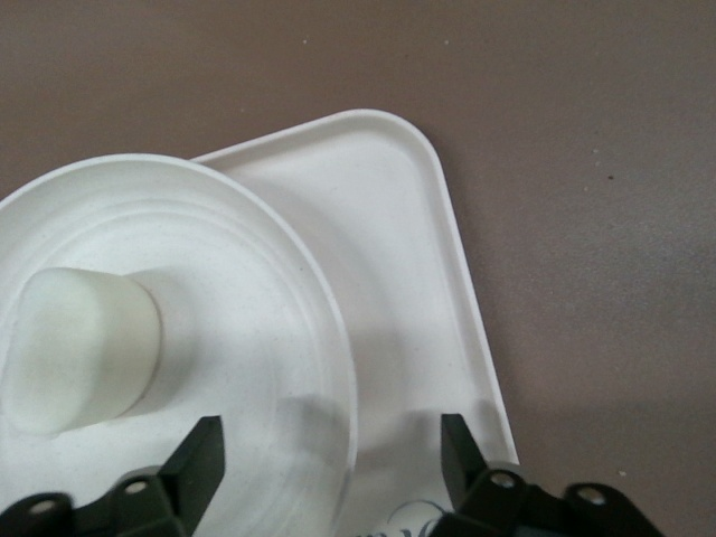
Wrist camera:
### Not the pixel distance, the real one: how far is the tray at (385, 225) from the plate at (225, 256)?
7.0cm

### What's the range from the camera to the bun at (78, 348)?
14.7cm

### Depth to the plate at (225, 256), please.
18.5cm

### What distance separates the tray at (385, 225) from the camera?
17.6cm

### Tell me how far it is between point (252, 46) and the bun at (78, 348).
15.0cm

